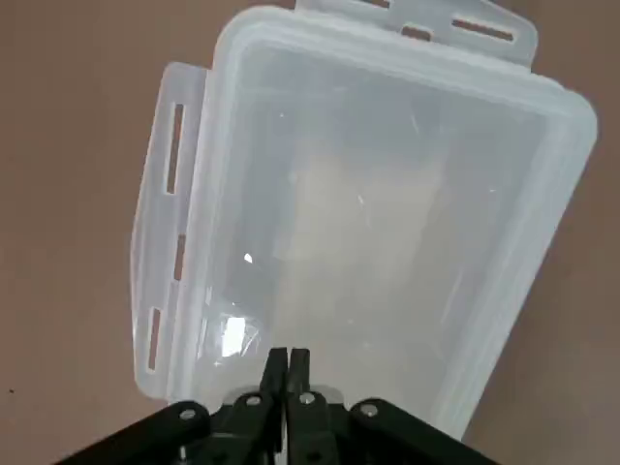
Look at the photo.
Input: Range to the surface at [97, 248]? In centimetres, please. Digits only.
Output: 29.1
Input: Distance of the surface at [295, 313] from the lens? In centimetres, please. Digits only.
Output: 27.2
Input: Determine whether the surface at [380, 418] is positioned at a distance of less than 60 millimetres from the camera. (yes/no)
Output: No
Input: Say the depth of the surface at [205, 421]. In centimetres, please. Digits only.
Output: 10.5
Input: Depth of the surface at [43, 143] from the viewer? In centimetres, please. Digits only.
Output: 26.8
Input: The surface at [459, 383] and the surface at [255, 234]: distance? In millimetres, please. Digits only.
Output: 189
